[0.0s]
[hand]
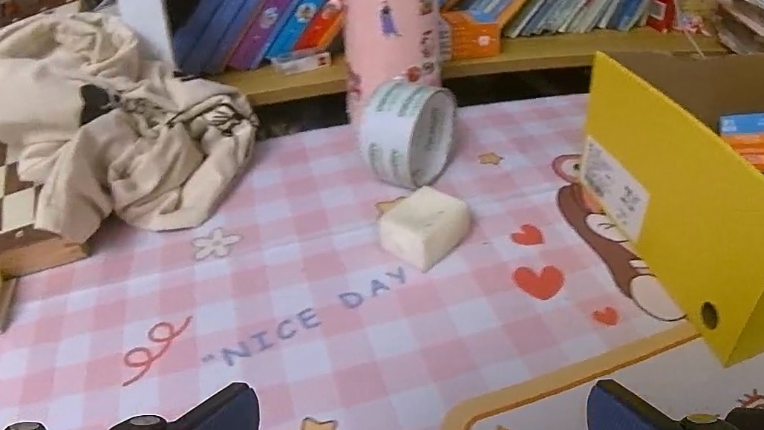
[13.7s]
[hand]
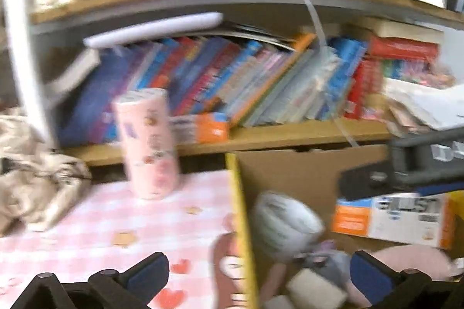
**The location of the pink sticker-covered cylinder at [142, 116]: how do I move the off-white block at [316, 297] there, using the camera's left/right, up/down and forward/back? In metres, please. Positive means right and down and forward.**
[-0.217, -0.200, 0.120]

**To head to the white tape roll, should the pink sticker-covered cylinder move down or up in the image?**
down

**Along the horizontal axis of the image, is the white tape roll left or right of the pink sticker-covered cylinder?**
right

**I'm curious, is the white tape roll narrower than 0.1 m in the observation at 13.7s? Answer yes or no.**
Yes.

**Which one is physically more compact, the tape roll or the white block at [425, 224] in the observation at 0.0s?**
white block

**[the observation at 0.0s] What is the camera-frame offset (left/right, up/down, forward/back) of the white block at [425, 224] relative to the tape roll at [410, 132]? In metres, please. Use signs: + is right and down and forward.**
[0.011, 0.067, -0.025]

